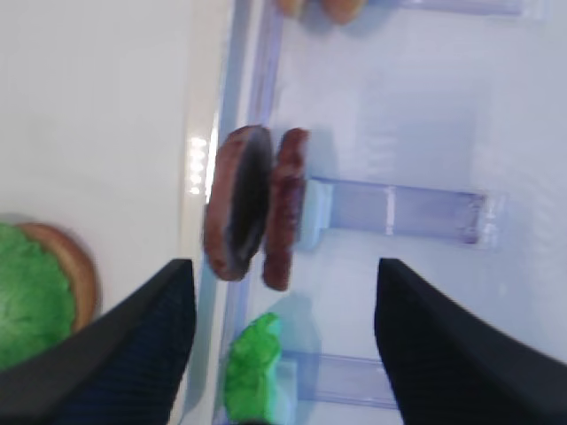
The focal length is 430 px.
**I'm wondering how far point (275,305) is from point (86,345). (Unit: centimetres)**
24.6

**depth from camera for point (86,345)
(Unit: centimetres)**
7.5

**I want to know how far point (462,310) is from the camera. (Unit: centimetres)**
9.0

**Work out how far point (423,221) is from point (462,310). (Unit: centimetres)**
21.7

